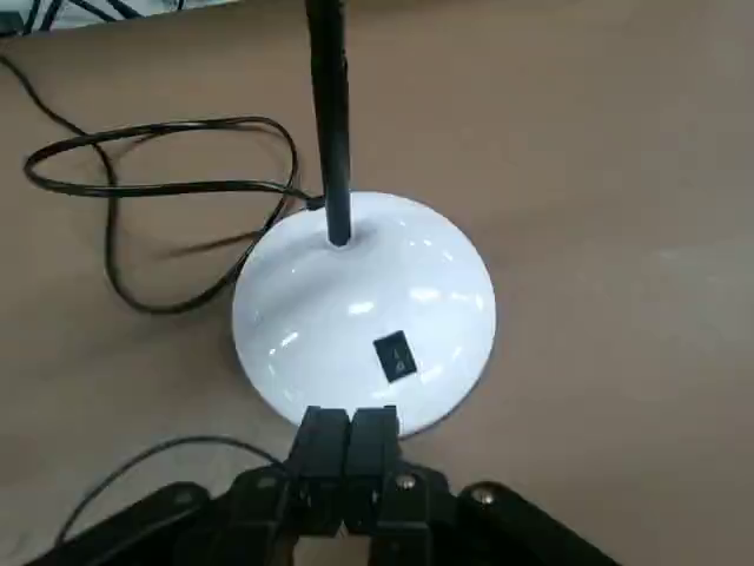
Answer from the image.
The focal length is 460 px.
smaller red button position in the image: Not in frame.
switch position in the image: (395, 357)
